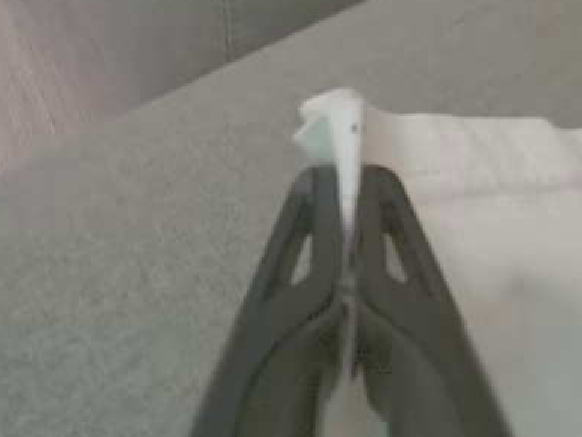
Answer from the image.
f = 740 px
Input: Need depth of the surface at <465, 143> from the camera. Answer in a sentence.
Output: In this image, the depth of the surface at <465, 143> is roughly 14.3 centimeters.
Input: 30 centimeters — is the surface at <201, 174> closer than that to the camera?
Output: Yes
Input: Estimate the camera's range to the surface at <50, 0>. Answer in a sentence.
Output: The surface at <50, 0> sits 78.6 centimeters from the camera.
Input: Of the surface at <116, 323> and the surface at <26, 189>, which has the smaller depth? Answer in a sentence.
Output: When the surface at <116, 323> and the surface at <26, 189> are compared by distance to the camera, the closer is the surface at <116, 323>.
Input: camera to the surface at <30, 75> distance pls
Answer in a sentence.
Output: The distance from the camera to the surface at <30, 75> comes out to 73.3 centimeters.
